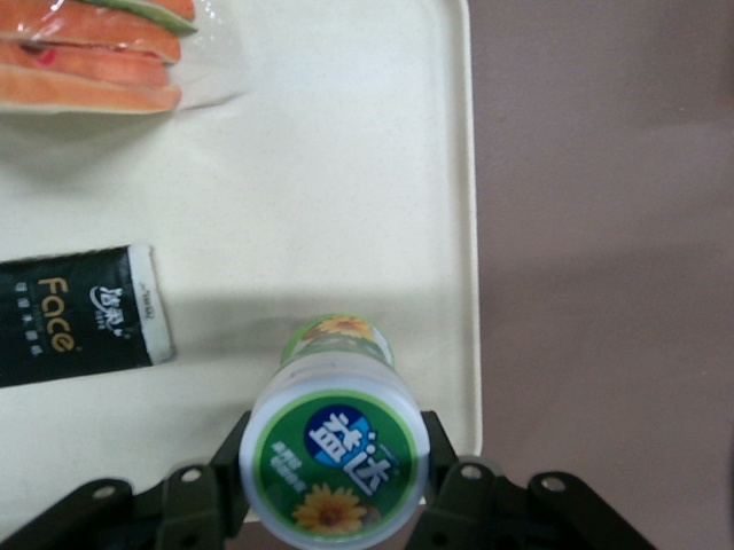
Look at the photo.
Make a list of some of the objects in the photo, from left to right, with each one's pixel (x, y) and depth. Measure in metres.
1. black tissue packet: [98, 312]; 0.182 m
2. white tray: [342, 179]; 0.210 m

